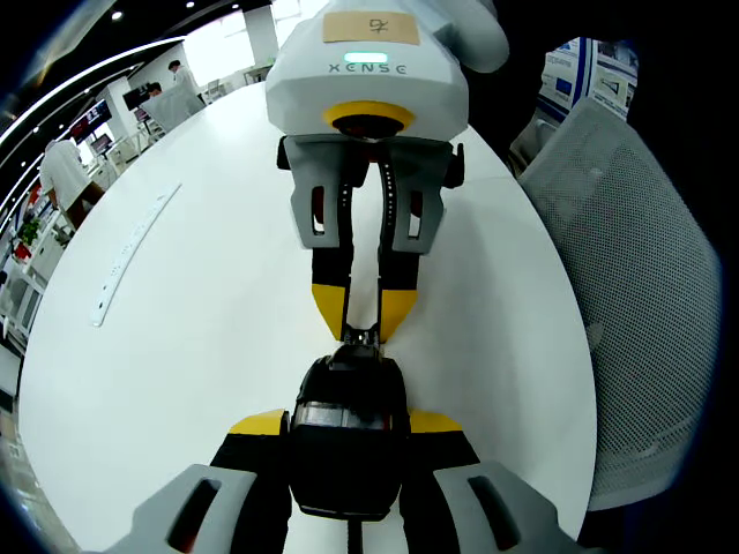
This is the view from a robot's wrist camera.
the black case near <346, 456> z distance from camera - 68 millimetres.
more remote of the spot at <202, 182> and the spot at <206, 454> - The spot at <202, 182>.
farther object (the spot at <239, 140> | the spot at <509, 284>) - The spot at <239, 140>.
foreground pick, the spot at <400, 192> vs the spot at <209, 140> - The spot at <400, 192>.
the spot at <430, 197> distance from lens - 120 millimetres.
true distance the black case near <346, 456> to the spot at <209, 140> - 727 millimetres.
